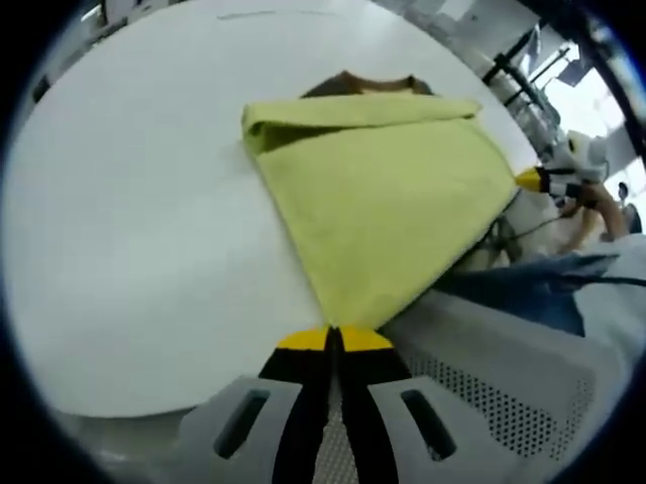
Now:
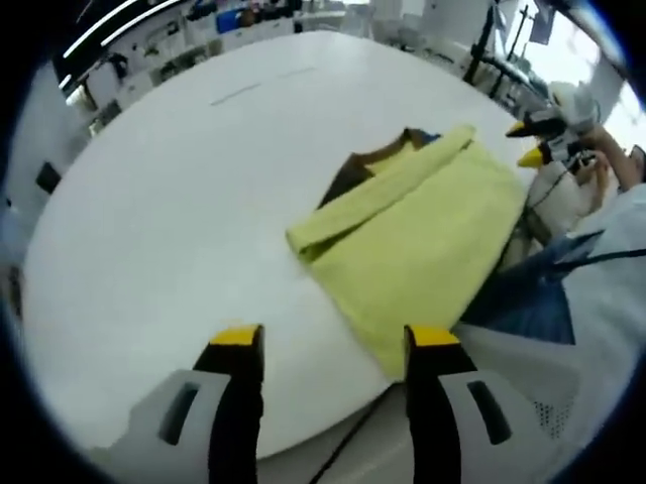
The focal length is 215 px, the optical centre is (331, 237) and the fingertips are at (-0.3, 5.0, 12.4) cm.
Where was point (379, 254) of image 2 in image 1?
[347, 165]
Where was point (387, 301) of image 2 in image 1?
[344, 223]
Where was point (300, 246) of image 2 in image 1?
[253, 120]
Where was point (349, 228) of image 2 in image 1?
[320, 127]
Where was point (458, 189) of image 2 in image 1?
[451, 144]
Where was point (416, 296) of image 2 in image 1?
[382, 231]
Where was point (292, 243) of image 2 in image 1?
[246, 120]
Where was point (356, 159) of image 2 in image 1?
[348, 77]
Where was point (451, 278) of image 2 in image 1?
[428, 228]
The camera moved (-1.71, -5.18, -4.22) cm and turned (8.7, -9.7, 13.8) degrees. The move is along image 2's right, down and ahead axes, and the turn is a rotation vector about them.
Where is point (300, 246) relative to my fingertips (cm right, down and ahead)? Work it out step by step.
Same point in image 1: (253, 120)
Lens distortion: too large to triangulate
Depth by eye ~ 18.5 cm
Right of the camera = (x - centre x) * depth / focal length = (300 - 331) * 18.5 / 215 = -2.7 cm
Down from the camera = (y - centre y) * depth / focal length = (246 - 237) * 18.5 / 215 = 0.8 cm
Offset = (right, down, depth) - fingertips = (-2.7, 0.8, 18.5) - (-0.3, 5.0, 12.4) = (-2.4, -4.2, 6.1) cm
If I closed now, would that point be between the fingertips? no
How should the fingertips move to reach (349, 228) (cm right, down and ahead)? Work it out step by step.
Same point in image 1: (320, 127)
Lens distortion: too large to triangulate
Depth by eye ~ 21.2 cm
Right of the camera = (x - centre x) * depth / focal length = (349 - 331) * 21.2 / 215 = 1.8 cm
Down from the camera = (y - centre y) * depth / focal length = (228 - 237) * 21.2 / 215 = -0.9 cm
Offset = (right, down, depth) - fingertips = (1.8, -0.9, 21.2) - (-0.3, 5.0, 12.4) = (2.1, -5.9, 8.8) cm
If I closed now, would that point be between the fingertips? no
